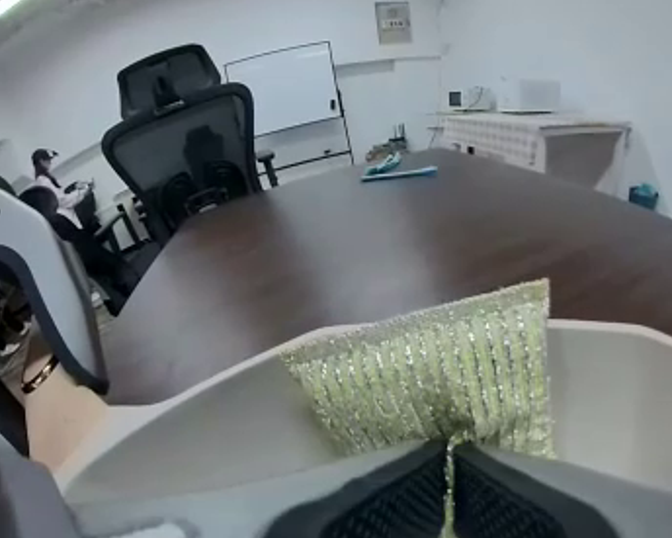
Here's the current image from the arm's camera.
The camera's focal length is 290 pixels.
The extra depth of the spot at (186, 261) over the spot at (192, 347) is 245 mm.
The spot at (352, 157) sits 3965 mm from the camera.
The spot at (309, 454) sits 127 mm from the camera.
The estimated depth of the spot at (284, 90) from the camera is 3399 mm.
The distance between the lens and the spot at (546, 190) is 415 mm.
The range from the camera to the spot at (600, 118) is 1534 mm.
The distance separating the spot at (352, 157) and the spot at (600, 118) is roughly 2966 mm.
